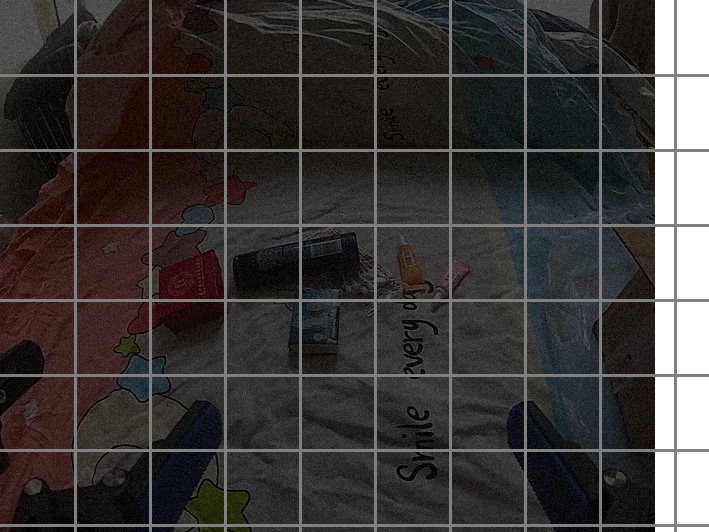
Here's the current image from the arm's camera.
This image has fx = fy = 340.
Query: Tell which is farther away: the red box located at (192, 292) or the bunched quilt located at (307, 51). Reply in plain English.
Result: The more distant is the bunched quilt.
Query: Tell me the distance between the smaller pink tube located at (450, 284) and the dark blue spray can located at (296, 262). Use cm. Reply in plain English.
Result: Best guess: 16.3 centimeters.
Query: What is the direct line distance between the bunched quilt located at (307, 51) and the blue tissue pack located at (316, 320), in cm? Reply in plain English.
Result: Best guess: 41.2 centimeters.
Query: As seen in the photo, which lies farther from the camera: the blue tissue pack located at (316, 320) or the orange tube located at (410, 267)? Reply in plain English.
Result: Looks like the orange tube.
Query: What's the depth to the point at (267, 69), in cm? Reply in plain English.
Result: About 46.9 centimeters.
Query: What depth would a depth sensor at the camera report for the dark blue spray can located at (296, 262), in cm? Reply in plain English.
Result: 34.7 centimeters or so.
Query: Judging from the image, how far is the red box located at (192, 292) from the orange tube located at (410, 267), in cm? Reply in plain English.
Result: ~22.9 centimeters
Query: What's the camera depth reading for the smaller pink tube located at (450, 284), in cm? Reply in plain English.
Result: Its depth is about 34.5 centimeters.
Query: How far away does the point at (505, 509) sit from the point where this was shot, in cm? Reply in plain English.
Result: I'd say 19.6 centimeters.
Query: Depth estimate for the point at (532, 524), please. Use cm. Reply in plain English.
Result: About 18.1 centimeters from the camera.
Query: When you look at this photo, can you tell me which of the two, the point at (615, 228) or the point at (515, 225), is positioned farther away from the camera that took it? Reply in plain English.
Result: The point at (515, 225) is the farther one.
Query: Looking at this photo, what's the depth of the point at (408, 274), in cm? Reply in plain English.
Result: Roughly 35.6 centimeters from the viewpoint.
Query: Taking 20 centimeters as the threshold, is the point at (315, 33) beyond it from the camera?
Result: yes
